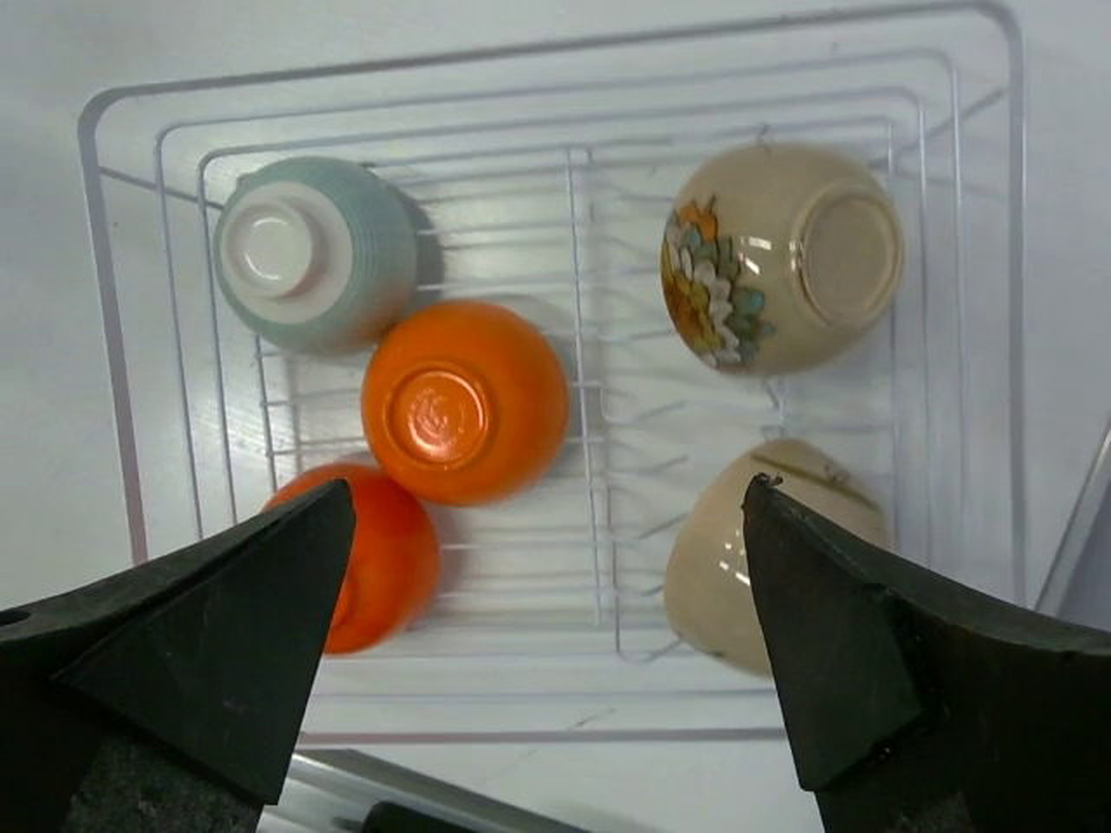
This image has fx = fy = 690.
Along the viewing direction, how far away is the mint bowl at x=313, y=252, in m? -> 0.327 m
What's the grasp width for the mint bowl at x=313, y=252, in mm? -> 100 mm
